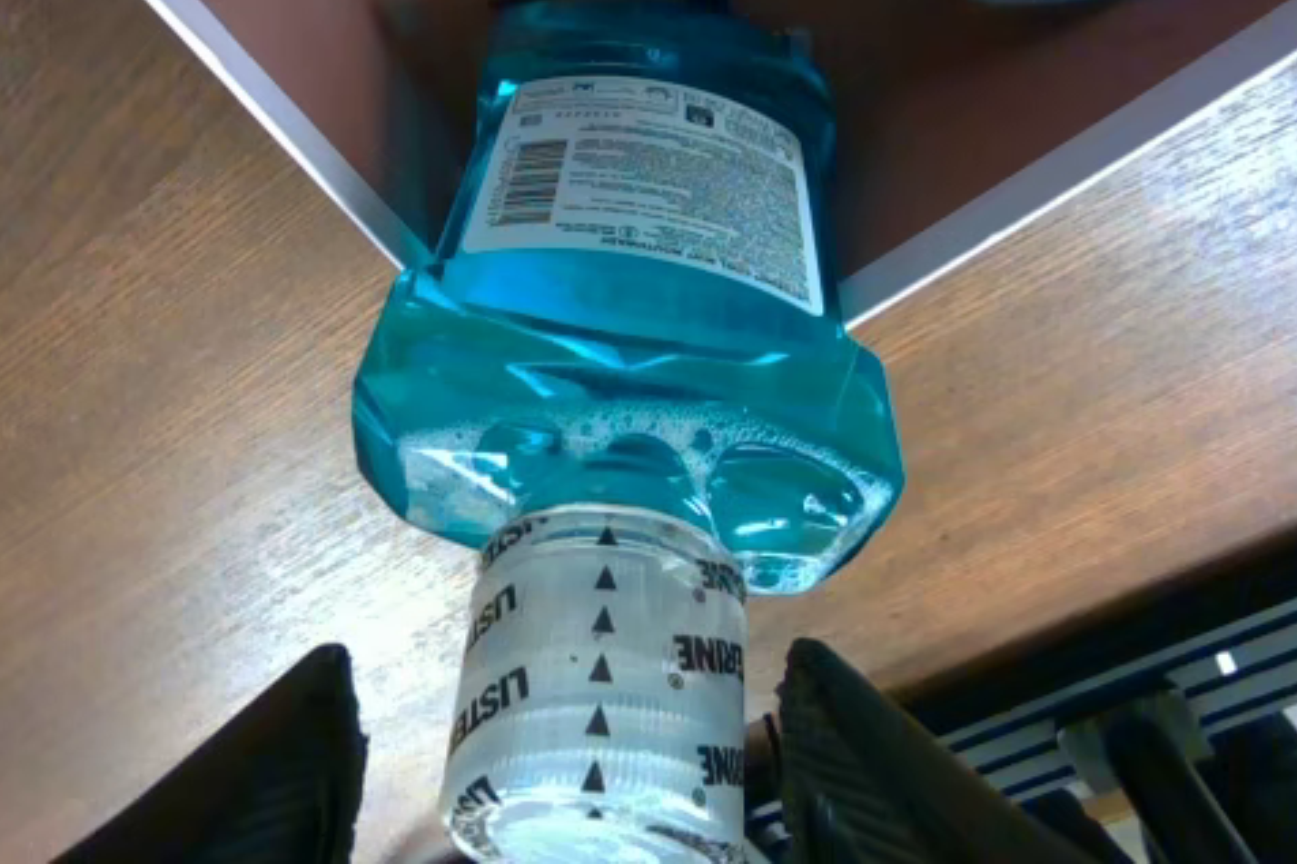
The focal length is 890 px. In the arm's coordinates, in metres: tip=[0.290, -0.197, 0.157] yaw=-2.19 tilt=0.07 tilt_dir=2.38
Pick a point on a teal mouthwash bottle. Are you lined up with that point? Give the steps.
Teal mouthwash bottle: at (619, 402)
Going straight down, the gripper lands at: (583, 188)
Gap right in the picture: about 0.005 m
Gap up in the picture: about 0.018 m (measured in the arm's xy plane; from this camera angle, the point appears below the landing spot)
Picture right, in the arm's axes = (cos(yaw), sin(yaw)) = (cos(-2.19), sin(-2.19)) = (-0.580, -0.814)
Picture up, in the arm's axes = (-sin(yaw), cos(yaw)) = (0.814, -0.580)
Move = gap right * picture right + gap up * picture up = 0.005 * (-0.580, -0.814) + 0.018 * (0.814, -0.580) = (0.012, -0.015) m
Goal = tip + move = (0.290, -0.197) + (0.012, -0.015) = (0.302, -0.212) m
Length of the move = sqrt(0.012^2 + (-0.015)^2) = 0.019 m
Lined up (within 0.02 m)? 0.019 < 0.02, so yes
